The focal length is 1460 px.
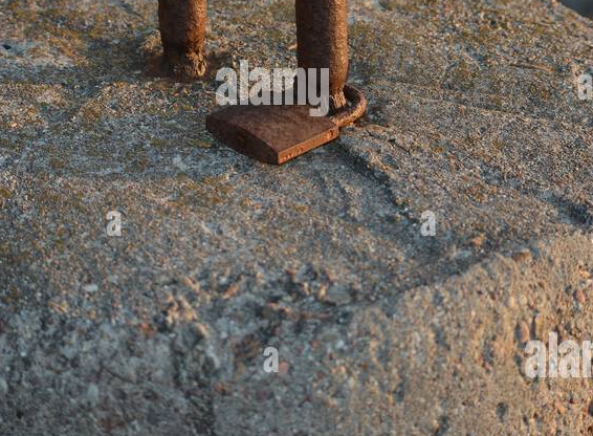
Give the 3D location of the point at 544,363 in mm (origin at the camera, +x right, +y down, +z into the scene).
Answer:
(253, 148, 1501)

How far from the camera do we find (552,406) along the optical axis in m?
1.52

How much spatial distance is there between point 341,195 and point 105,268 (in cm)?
29

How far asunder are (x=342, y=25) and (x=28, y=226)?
434mm

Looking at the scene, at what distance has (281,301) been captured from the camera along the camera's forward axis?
1441mm

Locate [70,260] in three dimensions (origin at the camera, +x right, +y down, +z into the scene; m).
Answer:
(-0.23, 0.04, 1.48)

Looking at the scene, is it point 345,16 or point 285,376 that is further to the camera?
point 345,16

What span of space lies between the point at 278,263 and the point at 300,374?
147 mm

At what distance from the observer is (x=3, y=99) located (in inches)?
69.9

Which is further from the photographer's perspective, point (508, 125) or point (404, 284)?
point (508, 125)

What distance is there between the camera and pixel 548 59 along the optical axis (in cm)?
192

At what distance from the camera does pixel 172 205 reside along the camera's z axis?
157 cm

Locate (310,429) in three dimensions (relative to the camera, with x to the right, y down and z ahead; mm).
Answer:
(13, 200, 1400)

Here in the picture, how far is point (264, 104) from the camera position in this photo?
5.68ft

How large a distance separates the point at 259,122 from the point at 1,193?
31 cm

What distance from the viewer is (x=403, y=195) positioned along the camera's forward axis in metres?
1.61

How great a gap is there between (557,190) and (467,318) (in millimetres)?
247

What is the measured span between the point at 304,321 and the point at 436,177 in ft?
1.03

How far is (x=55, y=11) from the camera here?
2.00 m

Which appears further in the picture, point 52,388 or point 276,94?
point 276,94

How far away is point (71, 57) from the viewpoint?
1.89m
